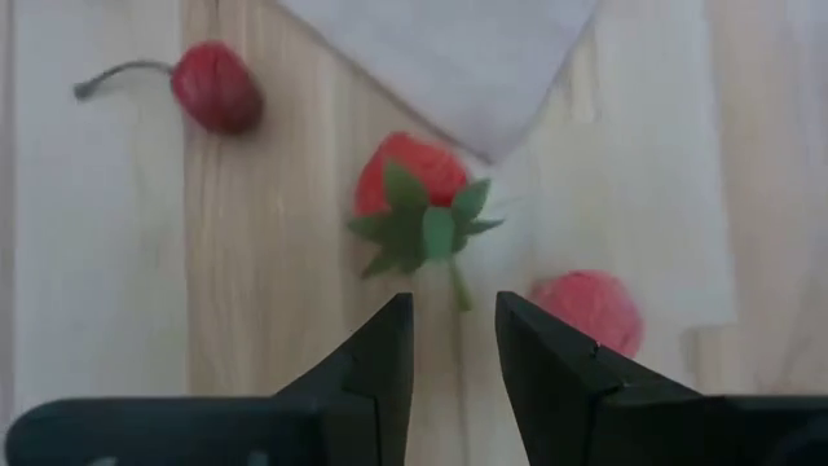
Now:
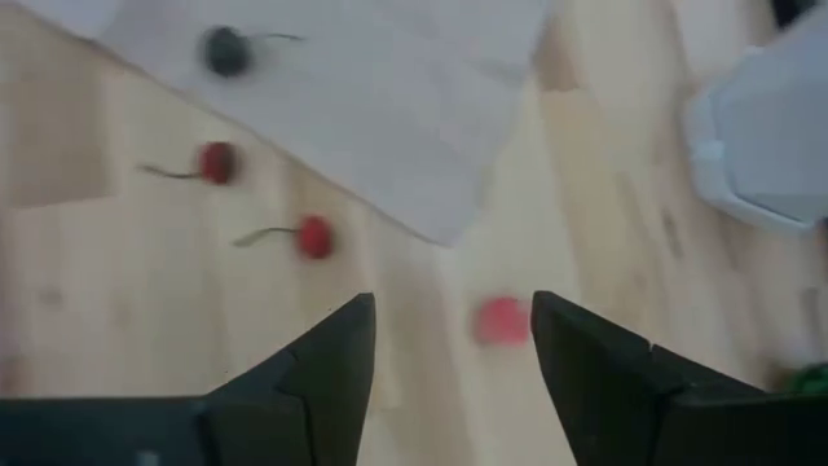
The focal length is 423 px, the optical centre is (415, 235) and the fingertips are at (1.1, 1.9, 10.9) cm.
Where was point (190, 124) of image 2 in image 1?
out of view
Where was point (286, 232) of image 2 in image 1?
[163, 72]
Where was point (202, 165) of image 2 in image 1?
out of view
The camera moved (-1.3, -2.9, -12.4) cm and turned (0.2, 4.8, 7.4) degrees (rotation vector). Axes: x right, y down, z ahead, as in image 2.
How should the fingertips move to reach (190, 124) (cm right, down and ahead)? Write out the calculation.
In image 1: out of view, so can't triangulate
Depth by eye ≈ 23.6 cm
Right of the camera ≈ -12.7 cm
Down from the camera ≈ -6.3 cm
From the fingertips = (right, down, depth) - fingertips = (-12.7, -6.3, 23.6) - (1.1, 1.9, 10.9) = (-13.8, -8.2, 12.7) cm
If I closed now, would that point be between the fingertips? no
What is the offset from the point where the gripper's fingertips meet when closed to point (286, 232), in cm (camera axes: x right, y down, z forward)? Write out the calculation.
In image 1: (163, 72)
Lens distortion: small
Corrected for the turn = (163, 72) rotated by (-0.2, -4.8, -7.4) degrees = (92, 102)
Parallax in x = 92 - 286 = -194 px
Pixels from centre = 92 - 415 = -323 px
Depth = (focal length × move right - pixels from centre × move ahead) / parallax = (423 × (-1.3) - (-323) × (-12.4)) / (-194) = (-549.9 - 4005.2) / (-194) = -4555.1 / (-194) = 23.5 cm
Right of the camera = (x - centre x) × depth / focal length = (286 - 415) × 23.5 / 423 = -7.2 cm
Down from the camera = (y - centre y) × depth / focal length = (232 - 235) × 23.5 / 423 = -0.2 cm
From the fingertips = (right, down, depth) - fingertips = (-7.2, -0.2, 23.5) - (1.1, 1.9, 10.9) = (-8.3, -2.1, 12.6) cm
If I closed now, would that point be between the fingertips? no
